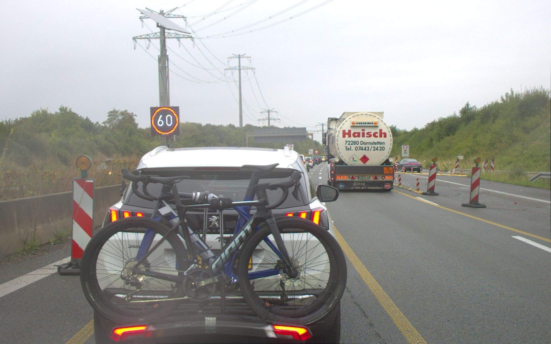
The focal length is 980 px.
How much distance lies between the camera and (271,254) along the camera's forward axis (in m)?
6.65

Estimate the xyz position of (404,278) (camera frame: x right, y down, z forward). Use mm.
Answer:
(1613, 1351, 12131)

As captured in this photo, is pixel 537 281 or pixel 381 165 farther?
pixel 381 165

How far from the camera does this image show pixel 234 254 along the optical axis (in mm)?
5913

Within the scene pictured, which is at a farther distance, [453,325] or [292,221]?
[453,325]

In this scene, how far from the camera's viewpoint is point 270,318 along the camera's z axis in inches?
237

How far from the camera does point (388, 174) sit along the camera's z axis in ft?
132

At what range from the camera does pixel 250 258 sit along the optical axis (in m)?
5.99

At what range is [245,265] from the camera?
626 centimetres

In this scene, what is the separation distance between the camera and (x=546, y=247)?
644 inches

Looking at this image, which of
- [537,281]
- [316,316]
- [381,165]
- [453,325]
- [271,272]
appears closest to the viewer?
[316,316]

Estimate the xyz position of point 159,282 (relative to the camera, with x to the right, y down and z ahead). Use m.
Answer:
(-0.71, 0.70, 6.12)

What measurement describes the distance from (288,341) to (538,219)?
19.0 meters

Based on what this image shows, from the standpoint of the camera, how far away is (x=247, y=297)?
6358 mm

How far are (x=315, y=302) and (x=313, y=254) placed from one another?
29.3 inches

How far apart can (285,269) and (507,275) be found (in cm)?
669

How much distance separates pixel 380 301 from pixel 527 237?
902 cm

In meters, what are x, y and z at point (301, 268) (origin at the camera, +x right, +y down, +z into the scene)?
(0.18, 0.64, 6.30)

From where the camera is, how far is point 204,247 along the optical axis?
6.33m

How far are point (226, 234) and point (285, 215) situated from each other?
407 mm

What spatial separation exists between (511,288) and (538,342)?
130 inches

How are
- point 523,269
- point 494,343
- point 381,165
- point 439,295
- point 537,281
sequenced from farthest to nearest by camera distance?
point 381,165 → point 523,269 → point 537,281 → point 439,295 → point 494,343

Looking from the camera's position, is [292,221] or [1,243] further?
[1,243]
